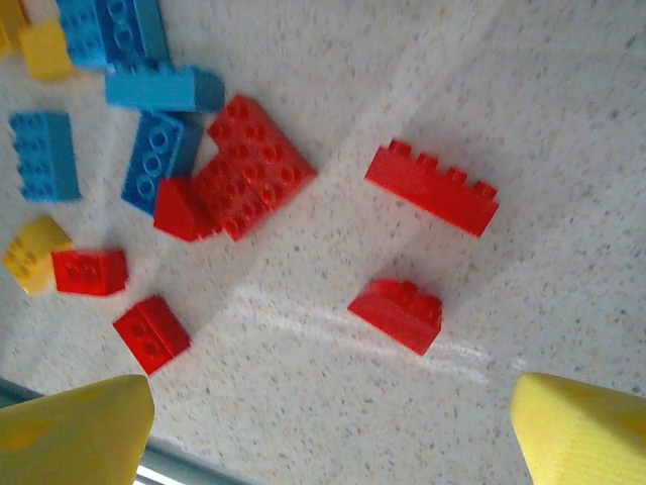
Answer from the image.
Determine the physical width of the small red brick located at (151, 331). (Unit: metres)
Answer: 0.038
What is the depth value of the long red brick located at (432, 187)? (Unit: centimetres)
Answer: 19.2
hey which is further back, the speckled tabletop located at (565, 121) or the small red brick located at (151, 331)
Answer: small red brick
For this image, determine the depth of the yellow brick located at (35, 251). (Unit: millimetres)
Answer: 299
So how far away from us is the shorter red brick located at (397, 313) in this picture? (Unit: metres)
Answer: 0.209
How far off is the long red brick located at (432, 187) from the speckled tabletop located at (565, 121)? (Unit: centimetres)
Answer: 7.5
